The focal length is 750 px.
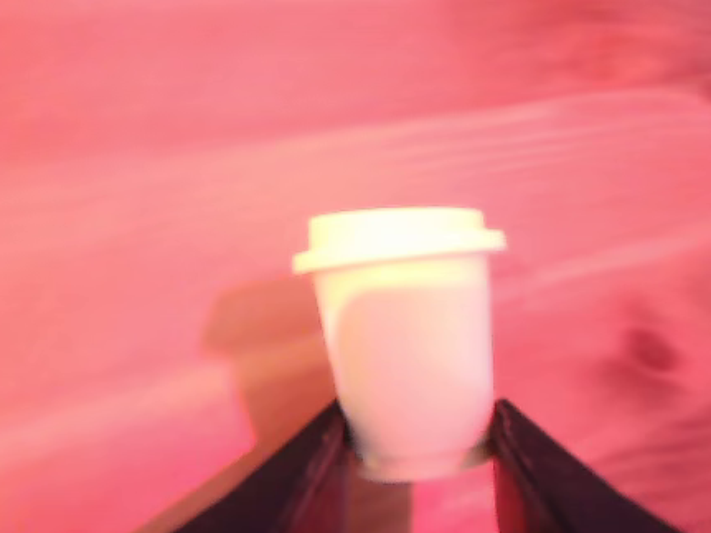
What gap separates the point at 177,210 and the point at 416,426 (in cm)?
7.0

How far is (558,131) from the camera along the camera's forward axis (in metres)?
0.20

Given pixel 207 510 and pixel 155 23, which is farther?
pixel 155 23

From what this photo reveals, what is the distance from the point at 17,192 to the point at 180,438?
0.181ft

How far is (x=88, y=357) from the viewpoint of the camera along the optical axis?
136mm

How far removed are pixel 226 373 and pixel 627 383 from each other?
0.10 metres

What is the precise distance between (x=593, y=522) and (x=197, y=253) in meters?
0.09

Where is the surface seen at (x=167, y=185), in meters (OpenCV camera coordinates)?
(-0.038, -0.016, 0.154)

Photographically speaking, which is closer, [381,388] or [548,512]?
[548,512]

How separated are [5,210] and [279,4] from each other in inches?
3.20

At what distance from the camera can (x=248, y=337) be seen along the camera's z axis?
148mm

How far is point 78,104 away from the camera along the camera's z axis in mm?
153

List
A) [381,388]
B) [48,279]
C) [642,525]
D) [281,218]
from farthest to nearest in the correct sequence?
[281,218] > [48,279] > [381,388] > [642,525]

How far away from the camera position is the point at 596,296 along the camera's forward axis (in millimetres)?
184

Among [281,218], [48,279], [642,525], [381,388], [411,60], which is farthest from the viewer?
[411,60]

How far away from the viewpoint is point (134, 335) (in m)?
0.14

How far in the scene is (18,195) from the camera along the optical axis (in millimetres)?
142

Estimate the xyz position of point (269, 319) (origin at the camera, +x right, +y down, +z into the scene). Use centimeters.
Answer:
(-1.7, 1.1, 15.1)

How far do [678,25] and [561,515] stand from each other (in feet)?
0.66

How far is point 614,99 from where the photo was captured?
214 millimetres

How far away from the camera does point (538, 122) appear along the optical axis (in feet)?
0.65

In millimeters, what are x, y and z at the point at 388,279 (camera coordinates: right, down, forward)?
(5, 2, 108)

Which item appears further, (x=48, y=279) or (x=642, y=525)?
(x=48, y=279)
